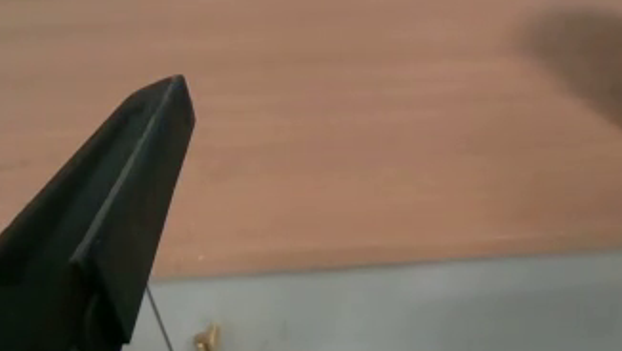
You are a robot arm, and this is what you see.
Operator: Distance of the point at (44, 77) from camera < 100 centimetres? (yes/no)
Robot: yes
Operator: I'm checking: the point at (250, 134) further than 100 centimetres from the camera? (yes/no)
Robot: no
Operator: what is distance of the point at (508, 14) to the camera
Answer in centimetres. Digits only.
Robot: 63.0
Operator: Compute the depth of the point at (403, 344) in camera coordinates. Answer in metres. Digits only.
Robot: 0.487
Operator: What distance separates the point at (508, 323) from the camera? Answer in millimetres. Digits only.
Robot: 471
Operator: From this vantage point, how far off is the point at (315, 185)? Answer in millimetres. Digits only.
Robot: 458
